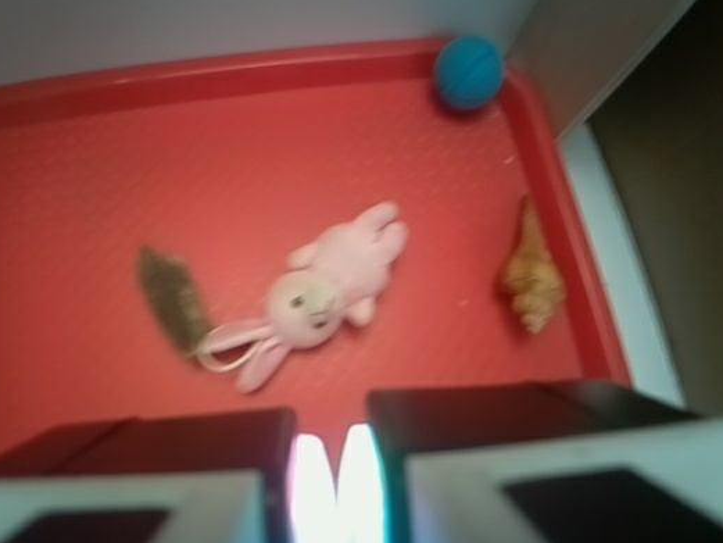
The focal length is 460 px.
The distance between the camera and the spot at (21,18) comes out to 21.2 centimetres.
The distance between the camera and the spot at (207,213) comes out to 25.1 centimetres.
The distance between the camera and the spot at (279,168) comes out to 26.3 centimetres.
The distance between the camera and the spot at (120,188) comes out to 24.9 centimetres.
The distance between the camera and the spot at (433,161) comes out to 27.4 centimetres.
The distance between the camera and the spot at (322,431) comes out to 22.4 centimetres.
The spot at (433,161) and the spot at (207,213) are 13.4 centimetres apart.
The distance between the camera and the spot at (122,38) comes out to 23.9 centimetres.
